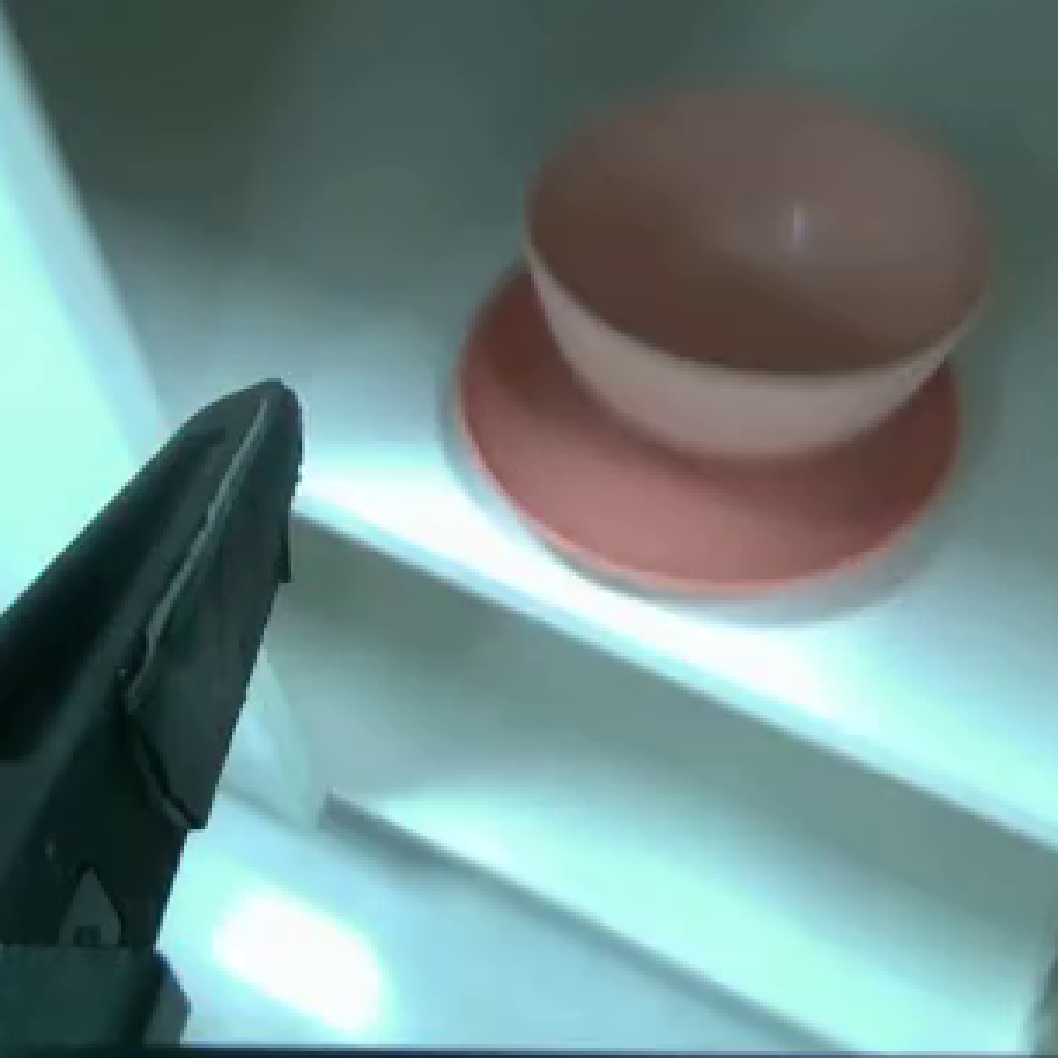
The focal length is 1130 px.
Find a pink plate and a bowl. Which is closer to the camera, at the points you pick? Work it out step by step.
Pink plate: at (730, 529), depth ~ 37.2 cm
Bowl: at (761, 251), depth ~ 42.9 cm
Comparison: 37.2 < 42.9
Closer: pink plate
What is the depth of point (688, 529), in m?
0.371
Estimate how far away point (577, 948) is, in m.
0.691
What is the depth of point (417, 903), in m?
0.699
